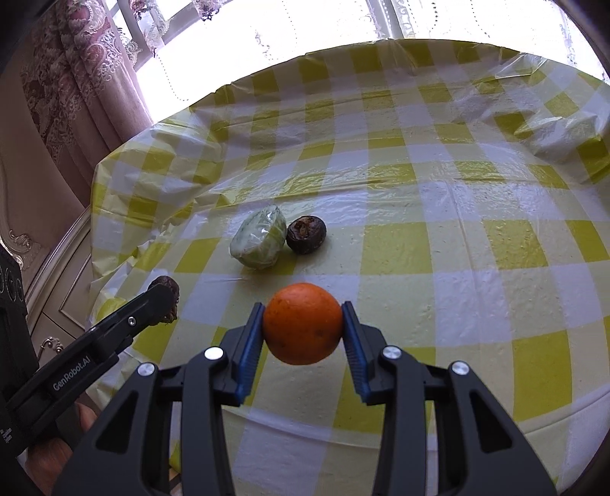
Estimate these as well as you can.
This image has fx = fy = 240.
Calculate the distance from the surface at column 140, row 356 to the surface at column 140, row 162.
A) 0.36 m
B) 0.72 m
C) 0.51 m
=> A
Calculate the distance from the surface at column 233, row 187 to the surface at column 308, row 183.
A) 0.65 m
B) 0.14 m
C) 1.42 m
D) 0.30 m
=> B
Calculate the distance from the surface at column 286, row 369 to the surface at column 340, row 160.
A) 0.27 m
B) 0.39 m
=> A
